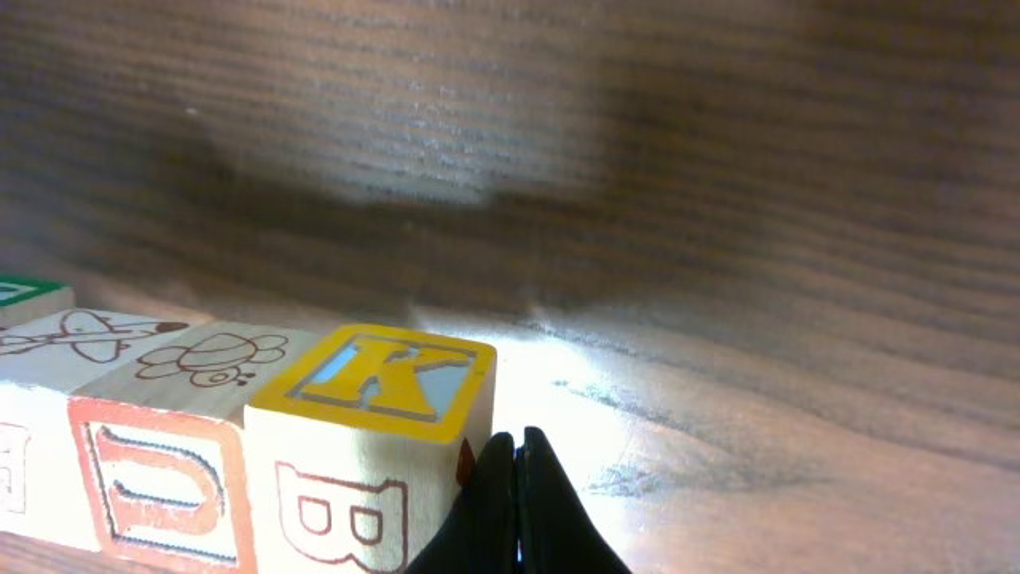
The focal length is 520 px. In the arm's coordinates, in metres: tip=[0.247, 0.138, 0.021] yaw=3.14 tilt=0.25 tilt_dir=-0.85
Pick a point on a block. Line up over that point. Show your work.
Block: pixel (370, 420)
Spot straight below the gripper: (529, 390)
Gap right in the picture ≈ -0.015 m
Gap up in the picture ≈ 0.020 m, ignoring height (the point only appears below the landing spot because of the viewpoint)
Picture right, in the arm's axes = (cos(yaw), sin(yaw)) = (cos(3.14), sin(3.14)) = (-1.000, 0.002)
Picture up, in the arm's axes = (-sin(yaw), cos(yaw)) = (-0.002, -1.000)
Move = gap right × picture right + gap up × picture up = -0.015 × (-1.000, 0.002) + 0.020 × (-0.002, -1.000) = (0.015, -0.020) m
New position = tip + move = (0.247, 0.138) + (0.015, -0.020) = (0.262, 0.118) m
Distance to move = √(0.015² + (-0.020)²) = 0.025 m
Lined up to begin with (within 0.02 m)? 0.025 ≥ 0.02, so no
